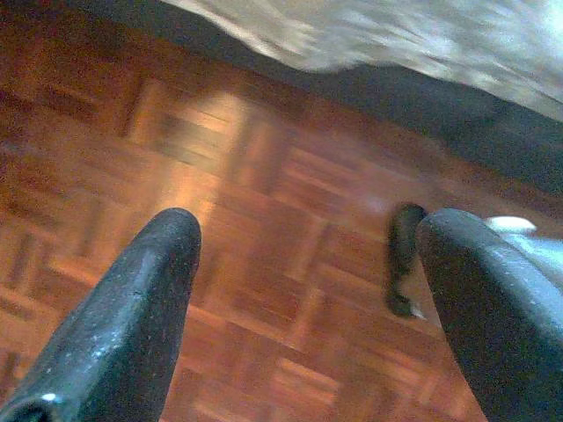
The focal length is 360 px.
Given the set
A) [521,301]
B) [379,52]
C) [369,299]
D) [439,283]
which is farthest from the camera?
[369,299]

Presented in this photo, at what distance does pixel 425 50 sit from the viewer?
336 mm

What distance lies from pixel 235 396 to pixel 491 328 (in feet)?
2.39

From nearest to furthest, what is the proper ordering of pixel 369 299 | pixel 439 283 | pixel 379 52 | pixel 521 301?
pixel 521 301
pixel 439 283
pixel 379 52
pixel 369 299

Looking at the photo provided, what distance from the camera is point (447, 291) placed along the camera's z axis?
86mm

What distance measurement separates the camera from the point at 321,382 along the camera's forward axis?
68.4 cm

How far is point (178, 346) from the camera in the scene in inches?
3.24

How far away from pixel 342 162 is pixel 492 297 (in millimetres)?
587

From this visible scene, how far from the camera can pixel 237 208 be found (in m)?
0.66

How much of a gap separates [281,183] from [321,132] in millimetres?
116

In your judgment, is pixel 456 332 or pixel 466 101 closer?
pixel 456 332

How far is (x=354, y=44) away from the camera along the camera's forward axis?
1.162 ft

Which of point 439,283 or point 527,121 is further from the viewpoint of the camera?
point 527,121

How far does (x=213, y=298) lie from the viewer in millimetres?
677

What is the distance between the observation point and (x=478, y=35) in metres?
0.30

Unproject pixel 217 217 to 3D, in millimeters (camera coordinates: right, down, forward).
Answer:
(-120, 14, 664)

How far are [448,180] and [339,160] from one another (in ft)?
0.65

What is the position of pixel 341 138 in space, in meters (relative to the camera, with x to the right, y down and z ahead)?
(0.106, -0.128, 0.639)

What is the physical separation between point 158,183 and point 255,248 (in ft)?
0.71

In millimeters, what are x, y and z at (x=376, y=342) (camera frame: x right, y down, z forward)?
(178, 249, 667)

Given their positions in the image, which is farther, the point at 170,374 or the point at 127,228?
the point at 127,228

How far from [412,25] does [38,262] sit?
2.505 ft

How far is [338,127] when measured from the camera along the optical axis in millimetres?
638
